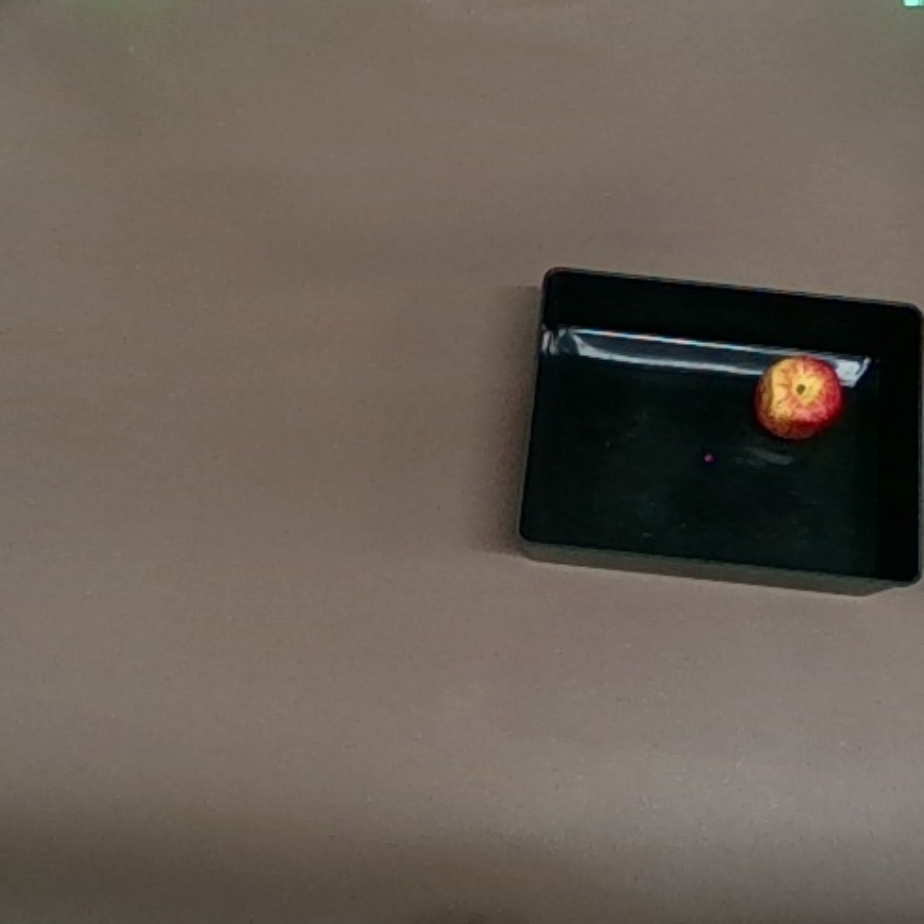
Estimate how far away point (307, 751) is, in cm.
101.7
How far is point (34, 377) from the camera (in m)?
1.122
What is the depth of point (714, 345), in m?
1.129
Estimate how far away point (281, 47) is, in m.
1.238
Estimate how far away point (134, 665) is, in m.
1.037
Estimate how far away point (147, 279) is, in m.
1.152
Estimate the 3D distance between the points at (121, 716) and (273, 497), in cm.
22.1
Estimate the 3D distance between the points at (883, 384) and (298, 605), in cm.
55.2
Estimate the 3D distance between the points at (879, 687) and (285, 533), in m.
0.524
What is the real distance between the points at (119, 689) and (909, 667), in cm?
66.6
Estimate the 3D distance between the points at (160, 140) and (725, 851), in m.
0.832
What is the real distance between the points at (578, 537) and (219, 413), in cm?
34.3
